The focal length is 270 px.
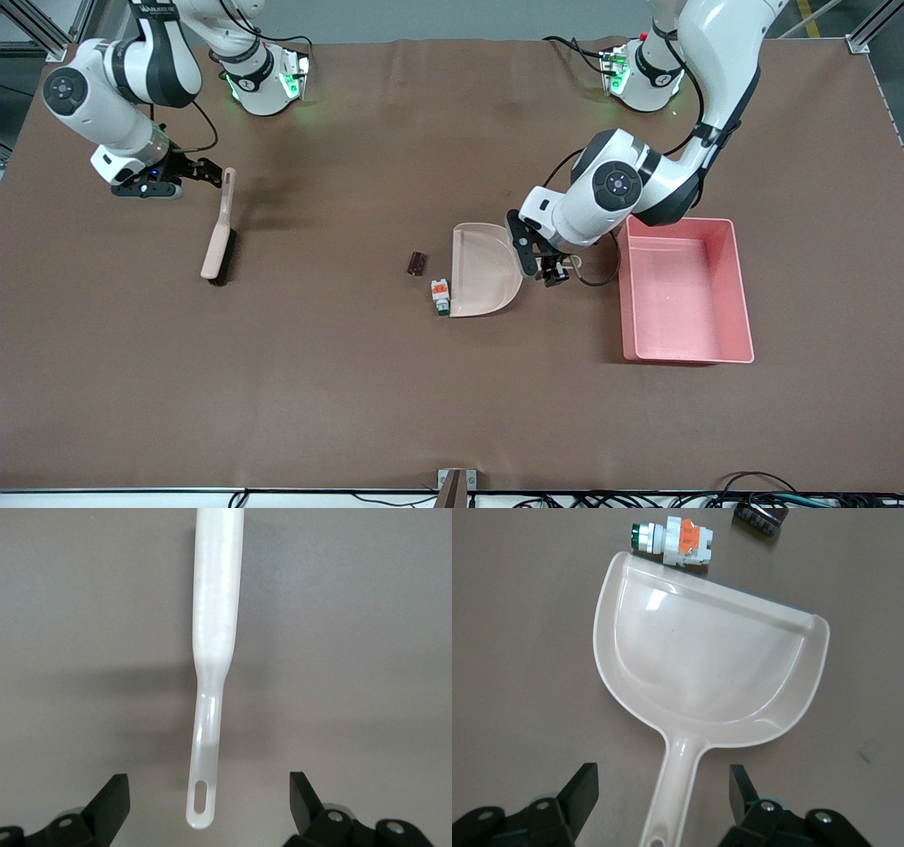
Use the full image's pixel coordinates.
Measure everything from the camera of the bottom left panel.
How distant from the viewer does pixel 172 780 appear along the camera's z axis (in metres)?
0.315

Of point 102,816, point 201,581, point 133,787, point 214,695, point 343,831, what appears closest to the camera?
point 343,831

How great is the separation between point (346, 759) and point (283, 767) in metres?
0.071

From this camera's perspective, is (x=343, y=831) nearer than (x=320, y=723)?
Yes

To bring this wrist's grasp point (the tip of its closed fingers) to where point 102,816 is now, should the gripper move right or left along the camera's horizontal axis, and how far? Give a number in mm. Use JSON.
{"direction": "left", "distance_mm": 44}

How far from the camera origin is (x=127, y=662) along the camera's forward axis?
0.931ft

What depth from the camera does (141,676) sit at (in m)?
0.287

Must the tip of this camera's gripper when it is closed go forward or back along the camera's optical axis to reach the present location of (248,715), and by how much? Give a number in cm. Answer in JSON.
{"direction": "forward", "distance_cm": 13.1}

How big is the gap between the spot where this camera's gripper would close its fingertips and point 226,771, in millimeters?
154

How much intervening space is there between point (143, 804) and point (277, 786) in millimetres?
160

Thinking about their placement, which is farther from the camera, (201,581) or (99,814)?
(201,581)

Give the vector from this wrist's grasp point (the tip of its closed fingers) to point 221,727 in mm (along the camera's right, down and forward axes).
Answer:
(5, -6, 135)

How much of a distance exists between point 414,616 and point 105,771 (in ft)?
1.213

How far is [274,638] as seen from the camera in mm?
275

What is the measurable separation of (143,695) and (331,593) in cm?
21.7

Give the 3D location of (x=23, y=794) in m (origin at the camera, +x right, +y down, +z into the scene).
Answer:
(-0.243, 0.138, 0.322)

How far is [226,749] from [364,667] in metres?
0.171

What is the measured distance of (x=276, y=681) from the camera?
0.286 meters

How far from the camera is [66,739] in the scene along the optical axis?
0.305 m

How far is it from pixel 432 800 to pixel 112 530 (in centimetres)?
44.9

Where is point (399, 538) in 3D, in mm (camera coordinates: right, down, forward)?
(160, -131, 252)

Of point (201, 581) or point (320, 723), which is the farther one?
point (320, 723)

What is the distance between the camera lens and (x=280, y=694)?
28.9 cm

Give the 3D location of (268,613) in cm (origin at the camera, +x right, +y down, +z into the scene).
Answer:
(4.0, -6.5, 26.9)

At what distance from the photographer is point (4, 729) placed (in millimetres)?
304

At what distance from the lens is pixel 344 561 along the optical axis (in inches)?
10.13

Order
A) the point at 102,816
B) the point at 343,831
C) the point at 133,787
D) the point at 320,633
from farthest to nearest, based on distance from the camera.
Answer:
the point at 133,787 > the point at 320,633 > the point at 102,816 > the point at 343,831
